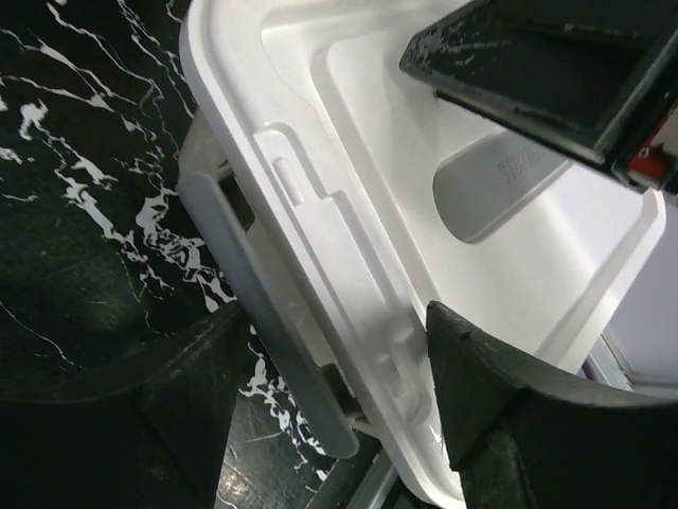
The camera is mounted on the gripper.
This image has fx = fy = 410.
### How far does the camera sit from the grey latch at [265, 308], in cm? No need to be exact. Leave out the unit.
14

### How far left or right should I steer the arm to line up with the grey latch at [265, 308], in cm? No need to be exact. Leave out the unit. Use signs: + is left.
2

